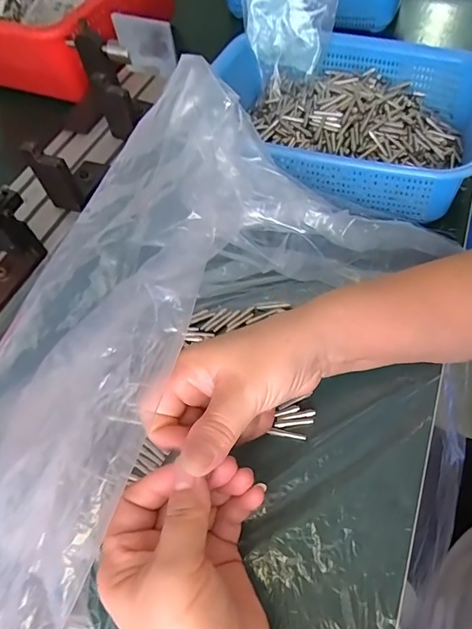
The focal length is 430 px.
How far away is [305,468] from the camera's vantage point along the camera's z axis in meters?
0.293

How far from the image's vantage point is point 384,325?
28.2cm

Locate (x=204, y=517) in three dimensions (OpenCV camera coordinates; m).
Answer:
(-0.015, 0.107, 0.218)

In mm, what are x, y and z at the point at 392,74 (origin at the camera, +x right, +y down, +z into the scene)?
(176, -253, 488)

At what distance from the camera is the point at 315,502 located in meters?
0.278

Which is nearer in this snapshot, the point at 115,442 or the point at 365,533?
the point at 115,442

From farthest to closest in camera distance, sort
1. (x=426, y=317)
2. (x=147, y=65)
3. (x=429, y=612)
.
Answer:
1. (x=147, y=65)
2. (x=429, y=612)
3. (x=426, y=317)

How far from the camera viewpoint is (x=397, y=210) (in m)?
0.401

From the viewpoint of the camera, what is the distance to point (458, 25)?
637 mm

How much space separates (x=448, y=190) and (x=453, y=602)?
0.368 meters

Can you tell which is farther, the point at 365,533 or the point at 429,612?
the point at 429,612

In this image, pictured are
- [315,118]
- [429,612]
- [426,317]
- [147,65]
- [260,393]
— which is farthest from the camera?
[147,65]

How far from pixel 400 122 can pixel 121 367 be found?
0.377 metres

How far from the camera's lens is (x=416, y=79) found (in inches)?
18.72

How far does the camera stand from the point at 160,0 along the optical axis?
2.310ft

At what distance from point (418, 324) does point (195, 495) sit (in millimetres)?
184

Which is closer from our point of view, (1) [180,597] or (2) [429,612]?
(1) [180,597]

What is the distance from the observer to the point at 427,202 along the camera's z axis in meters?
0.384

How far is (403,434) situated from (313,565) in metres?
0.112

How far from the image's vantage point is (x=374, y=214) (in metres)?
0.414

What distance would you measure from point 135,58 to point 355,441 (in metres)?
0.449

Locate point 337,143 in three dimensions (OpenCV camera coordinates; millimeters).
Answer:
(105, -161, 439)

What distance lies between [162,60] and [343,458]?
1.437 feet
